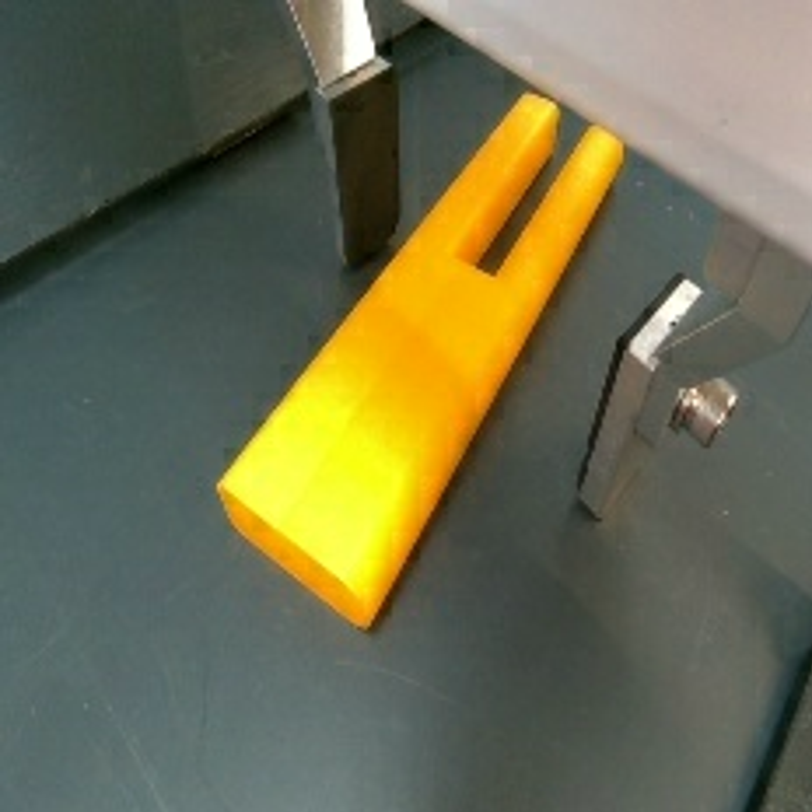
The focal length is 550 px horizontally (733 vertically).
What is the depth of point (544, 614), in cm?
11.7
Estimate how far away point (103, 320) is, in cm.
15.9
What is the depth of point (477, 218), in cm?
16.1
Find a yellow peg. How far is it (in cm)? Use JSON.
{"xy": [341, 484], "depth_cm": 11.4}
